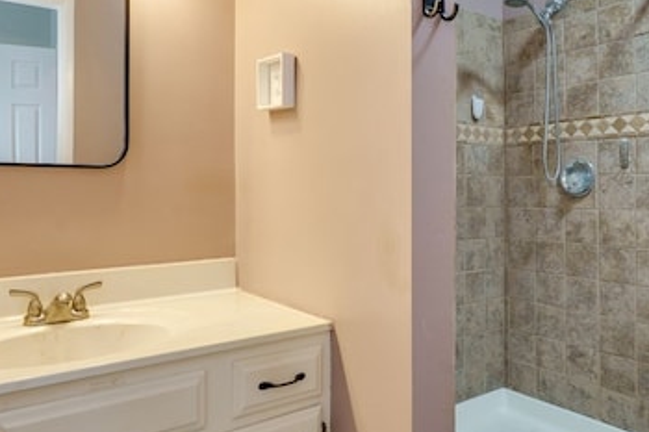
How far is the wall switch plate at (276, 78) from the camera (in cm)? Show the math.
Endpoints: (276, 53), (276, 111)
Real span ≈ 16.5 cm
Span in pixels = 111 - 53 = 58 px
Focal length ≈ 520 px
Depth = focal length · real span / span in pixels = 520 · 16.5 / 58 = 147.9 cm
